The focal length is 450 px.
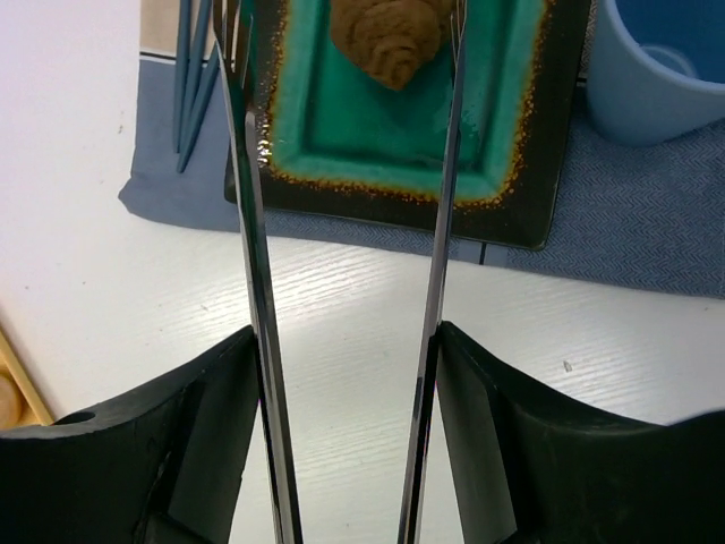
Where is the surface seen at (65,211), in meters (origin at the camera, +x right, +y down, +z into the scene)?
(-0.242, -0.052, 0.358)

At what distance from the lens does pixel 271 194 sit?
0.301 metres

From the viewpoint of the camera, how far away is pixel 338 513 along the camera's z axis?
0.315m

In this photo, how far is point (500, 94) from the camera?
270mm

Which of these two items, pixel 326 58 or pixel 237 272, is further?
pixel 237 272

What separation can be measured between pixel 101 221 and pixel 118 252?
29 mm

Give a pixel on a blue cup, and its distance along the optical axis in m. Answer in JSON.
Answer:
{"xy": [657, 68], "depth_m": 0.154}

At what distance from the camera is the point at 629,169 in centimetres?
26.1

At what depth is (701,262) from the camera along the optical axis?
0.254m

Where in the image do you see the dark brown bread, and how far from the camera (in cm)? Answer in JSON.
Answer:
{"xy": [385, 40], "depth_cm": 24.2}

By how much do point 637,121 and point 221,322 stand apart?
0.286 meters

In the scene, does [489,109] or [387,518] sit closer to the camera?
[489,109]

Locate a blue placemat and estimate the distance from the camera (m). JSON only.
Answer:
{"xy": [634, 227], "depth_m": 0.261}

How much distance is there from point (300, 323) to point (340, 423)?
0.075 metres

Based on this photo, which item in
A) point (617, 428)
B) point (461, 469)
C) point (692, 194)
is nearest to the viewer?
point (617, 428)

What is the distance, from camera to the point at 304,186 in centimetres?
29.7

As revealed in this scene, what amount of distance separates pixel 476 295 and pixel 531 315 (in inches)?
1.44

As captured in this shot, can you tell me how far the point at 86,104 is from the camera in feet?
1.148

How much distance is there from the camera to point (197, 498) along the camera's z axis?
9.0 centimetres

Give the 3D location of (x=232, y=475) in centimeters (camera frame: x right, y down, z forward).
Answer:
(-3.4, 5.1, 11.3)
